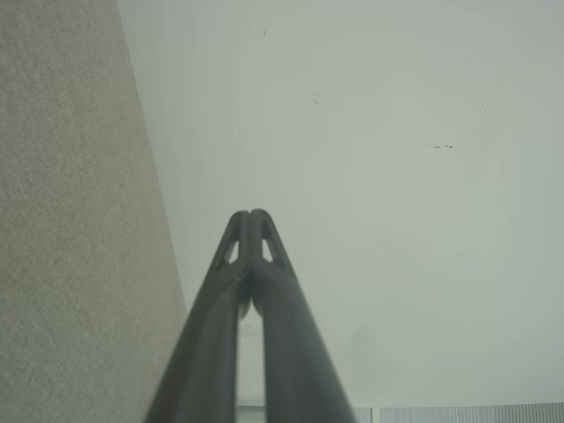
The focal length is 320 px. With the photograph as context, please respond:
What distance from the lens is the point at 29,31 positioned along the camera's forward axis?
17.0cm

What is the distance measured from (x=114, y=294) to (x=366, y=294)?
2.352ft

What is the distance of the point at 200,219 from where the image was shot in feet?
2.284

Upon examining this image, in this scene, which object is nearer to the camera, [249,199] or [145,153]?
[145,153]

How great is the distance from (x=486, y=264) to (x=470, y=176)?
0.276 m

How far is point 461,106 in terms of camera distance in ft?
1.885

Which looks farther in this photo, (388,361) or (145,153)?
(388,361)

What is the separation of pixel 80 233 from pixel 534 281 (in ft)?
3.239

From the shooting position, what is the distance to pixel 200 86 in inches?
20.77

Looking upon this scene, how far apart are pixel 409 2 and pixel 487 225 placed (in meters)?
0.519

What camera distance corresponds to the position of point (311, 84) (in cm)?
53.9

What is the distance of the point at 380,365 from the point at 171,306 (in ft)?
2.638

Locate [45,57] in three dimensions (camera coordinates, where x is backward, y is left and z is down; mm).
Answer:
(-185, 148, -96)

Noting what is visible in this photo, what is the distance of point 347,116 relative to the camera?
576 millimetres

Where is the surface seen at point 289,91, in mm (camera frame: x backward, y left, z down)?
(-543, -13, -206)

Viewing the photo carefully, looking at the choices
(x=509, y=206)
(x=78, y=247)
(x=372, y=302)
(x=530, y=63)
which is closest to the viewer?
(x=78, y=247)

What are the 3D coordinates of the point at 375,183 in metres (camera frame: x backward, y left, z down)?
(-0.667, -0.191, -0.058)

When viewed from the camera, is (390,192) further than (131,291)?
Yes

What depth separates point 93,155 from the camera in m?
0.240

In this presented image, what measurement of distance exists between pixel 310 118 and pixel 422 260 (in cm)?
47.1

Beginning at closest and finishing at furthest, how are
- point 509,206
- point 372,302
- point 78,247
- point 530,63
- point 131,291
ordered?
point 78,247 → point 131,291 → point 530,63 → point 509,206 → point 372,302

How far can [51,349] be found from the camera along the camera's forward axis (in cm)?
19.6

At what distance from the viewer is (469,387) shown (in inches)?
41.27
